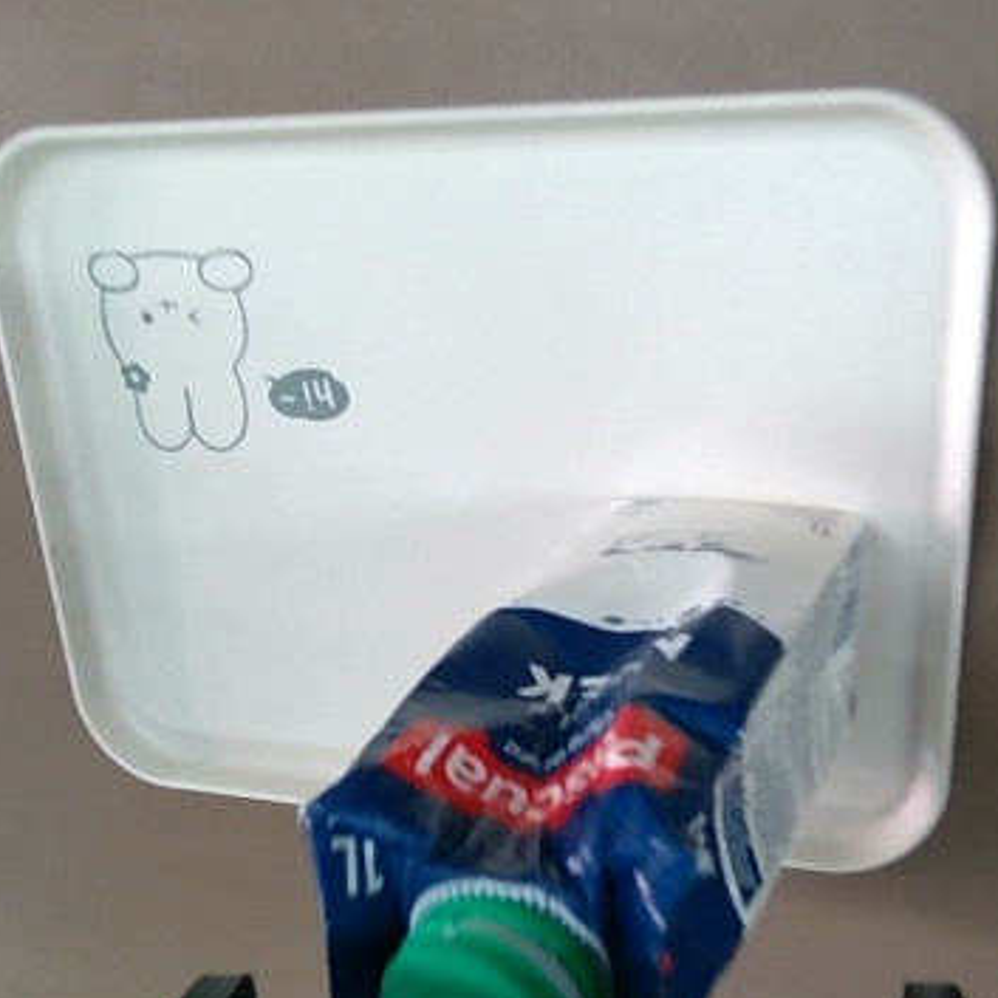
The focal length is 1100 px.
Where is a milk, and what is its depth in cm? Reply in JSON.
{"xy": [600, 778], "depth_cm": 16.1}
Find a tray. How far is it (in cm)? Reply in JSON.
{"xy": [487, 354], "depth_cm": 32.5}
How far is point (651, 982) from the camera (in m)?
0.150
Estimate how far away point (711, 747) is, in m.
0.172
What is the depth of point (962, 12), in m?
0.267
